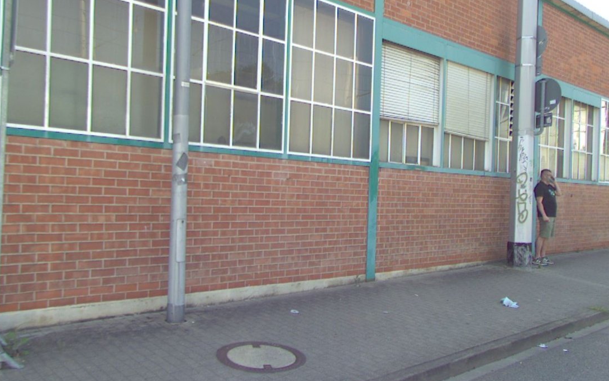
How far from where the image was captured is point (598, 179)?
1340cm

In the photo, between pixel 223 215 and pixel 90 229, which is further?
pixel 223 215

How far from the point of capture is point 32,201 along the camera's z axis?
4748 mm

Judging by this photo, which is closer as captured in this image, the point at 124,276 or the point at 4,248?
the point at 4,248

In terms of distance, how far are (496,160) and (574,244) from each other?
375 cm

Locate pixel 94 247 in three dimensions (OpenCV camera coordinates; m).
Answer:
(-1.99, 0.52, 5.12)

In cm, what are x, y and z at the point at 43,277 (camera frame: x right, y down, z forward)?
(-233, 74, 481)

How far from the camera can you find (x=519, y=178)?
392 inches

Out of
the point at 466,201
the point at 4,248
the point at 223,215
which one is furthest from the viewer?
the point at 466,201

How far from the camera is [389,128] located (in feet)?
27.4

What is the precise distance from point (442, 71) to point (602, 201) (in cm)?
703

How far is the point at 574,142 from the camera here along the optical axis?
1447 centimetres

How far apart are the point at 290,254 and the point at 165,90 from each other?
2475 millimetres

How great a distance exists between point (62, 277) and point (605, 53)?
13388 mm

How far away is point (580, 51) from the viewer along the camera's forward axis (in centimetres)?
1264

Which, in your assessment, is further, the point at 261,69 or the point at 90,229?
the point at 261,69

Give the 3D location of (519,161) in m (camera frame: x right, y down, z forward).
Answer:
(3.73, -0.47, 9.93)

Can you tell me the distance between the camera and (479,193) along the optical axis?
9.85m

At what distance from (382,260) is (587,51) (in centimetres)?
818

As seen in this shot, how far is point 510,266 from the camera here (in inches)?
390

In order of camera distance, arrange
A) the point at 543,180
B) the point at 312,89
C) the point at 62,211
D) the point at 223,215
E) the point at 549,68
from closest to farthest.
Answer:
the point at 62,211 < the point at 223,215 < the point at 312,89 < the point at 543,180 < the point at 549,68

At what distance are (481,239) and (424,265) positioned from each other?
5.68ft

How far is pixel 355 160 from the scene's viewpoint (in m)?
7.58
